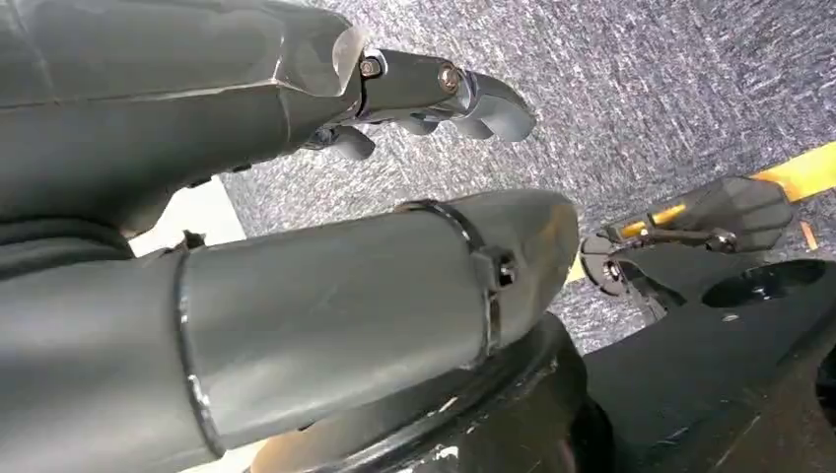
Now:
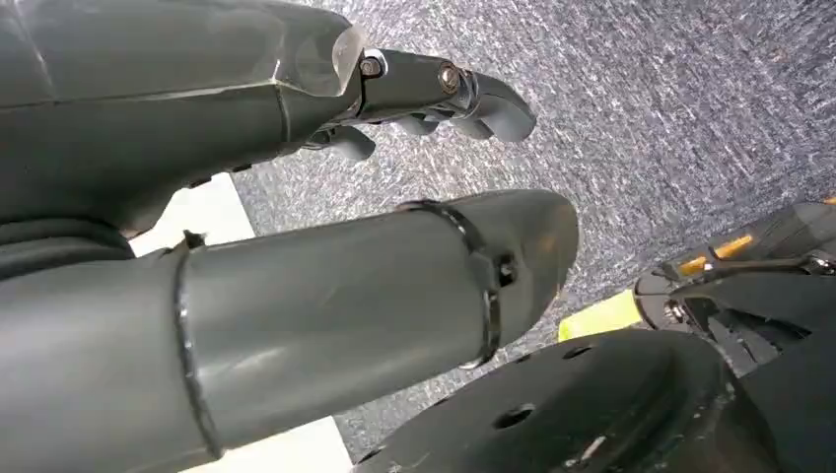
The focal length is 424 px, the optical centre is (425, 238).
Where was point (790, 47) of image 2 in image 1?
[738, 27]
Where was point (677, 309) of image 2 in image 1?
[614, 269]
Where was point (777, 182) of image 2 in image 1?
[712, 157]
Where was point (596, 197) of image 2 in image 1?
[553, 160]
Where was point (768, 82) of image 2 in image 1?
[715, 60]
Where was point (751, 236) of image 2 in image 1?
[685, 205]
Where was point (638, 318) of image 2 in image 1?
[582, 275]
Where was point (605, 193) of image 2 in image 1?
[562, 157]
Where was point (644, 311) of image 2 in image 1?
[587, 269]
